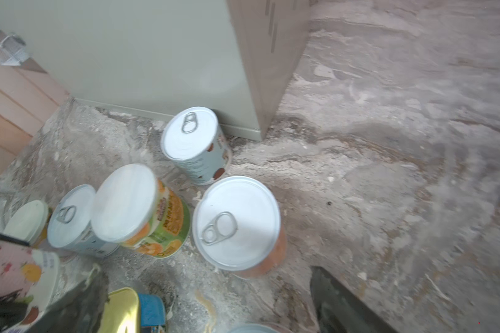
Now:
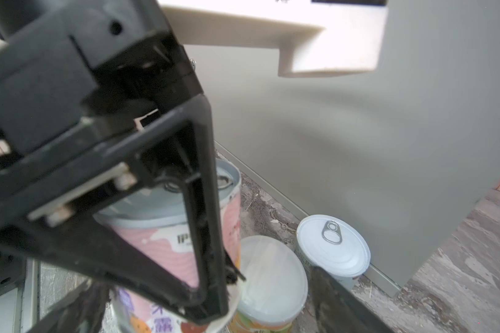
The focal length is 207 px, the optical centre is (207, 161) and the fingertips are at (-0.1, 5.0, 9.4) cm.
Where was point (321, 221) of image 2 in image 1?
[180, 119]
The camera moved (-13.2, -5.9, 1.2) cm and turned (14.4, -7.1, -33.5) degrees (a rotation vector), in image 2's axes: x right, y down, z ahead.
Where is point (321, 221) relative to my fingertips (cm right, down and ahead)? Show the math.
Same point in image 1: (180, 119)
Lens distortion: small
With the camera's turn undone = (180, 119) rotated by (-14.4, 7.1, 33.5) degrees = (217, 168)
Disparity in x = 217 − 321 = -104 px
Pixels from centre = 217 − 207 = 10 px
Depth = (focal length × move right − pixels from centre × move ahead) ÷ disparity = (207 × (-13.2) − 10 × 1.2) ÷ (-104) = (-2732.4 − 12) ÷ (-104) = -2744.4 ÷ (-104) = 26.4 cm
Right of the camera ≈ 14.7 cm
Down from the camera ≈ 7.2 cm
From the fingertips = (right, down, depth) − fingertips = (14.7, 7.2, 26.4) − (-0.1, 5.0, 9.4) = (14.8, 2.2, 17.0) cm
Would the fingertips close on that exact spot? no
